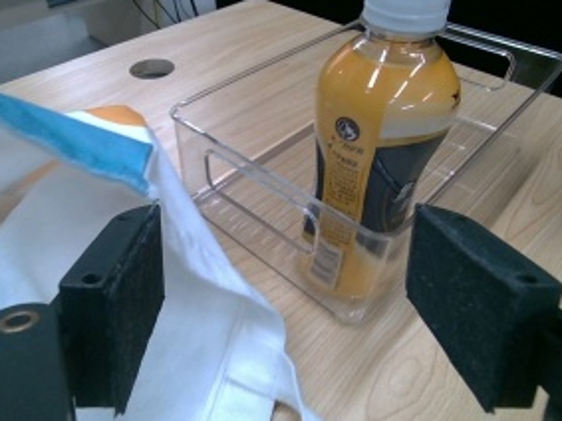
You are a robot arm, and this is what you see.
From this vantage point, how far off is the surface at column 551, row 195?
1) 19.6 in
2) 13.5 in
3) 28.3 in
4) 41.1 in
2)
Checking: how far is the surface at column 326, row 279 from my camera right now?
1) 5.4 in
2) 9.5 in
2)
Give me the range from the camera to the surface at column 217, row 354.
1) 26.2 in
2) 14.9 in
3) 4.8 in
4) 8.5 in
4)
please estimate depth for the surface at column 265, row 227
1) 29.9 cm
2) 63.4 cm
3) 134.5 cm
1)
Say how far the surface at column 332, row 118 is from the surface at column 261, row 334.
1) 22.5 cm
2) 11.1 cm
2)
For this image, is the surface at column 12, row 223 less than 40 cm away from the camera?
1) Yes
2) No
1)
